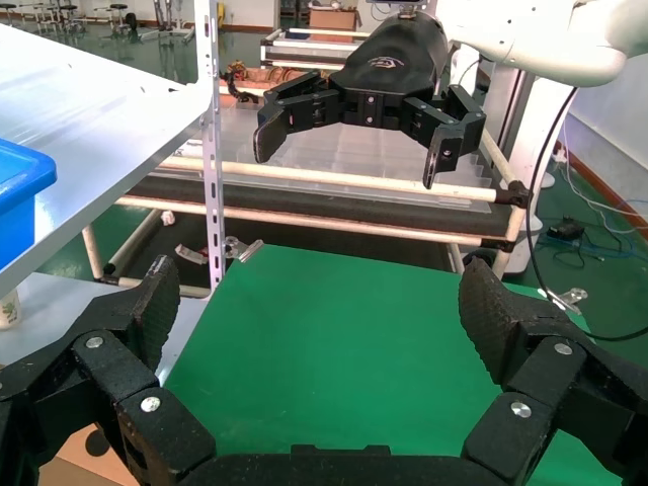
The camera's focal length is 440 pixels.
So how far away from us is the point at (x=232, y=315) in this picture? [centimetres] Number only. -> 64.8
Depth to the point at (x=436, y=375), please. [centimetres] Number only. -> 59.5
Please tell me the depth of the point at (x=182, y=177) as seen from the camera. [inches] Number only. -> 41.1
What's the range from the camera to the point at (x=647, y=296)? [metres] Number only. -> 2.394
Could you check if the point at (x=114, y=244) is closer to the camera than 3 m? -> yep
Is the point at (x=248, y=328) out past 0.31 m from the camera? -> yep
